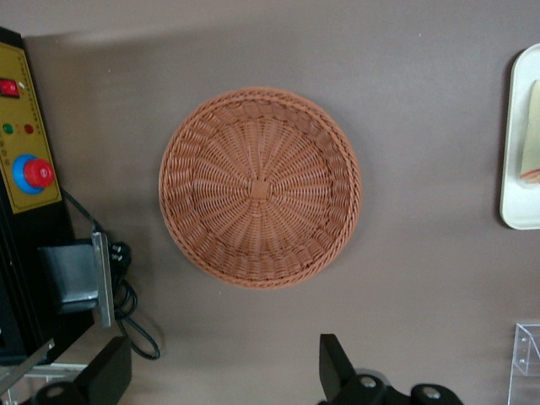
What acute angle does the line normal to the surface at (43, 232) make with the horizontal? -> 4°
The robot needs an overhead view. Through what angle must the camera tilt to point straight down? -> 13°
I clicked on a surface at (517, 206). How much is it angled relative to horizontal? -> 1°
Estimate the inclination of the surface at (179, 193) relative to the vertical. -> 33°
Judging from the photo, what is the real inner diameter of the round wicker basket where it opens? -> 27.1 cm
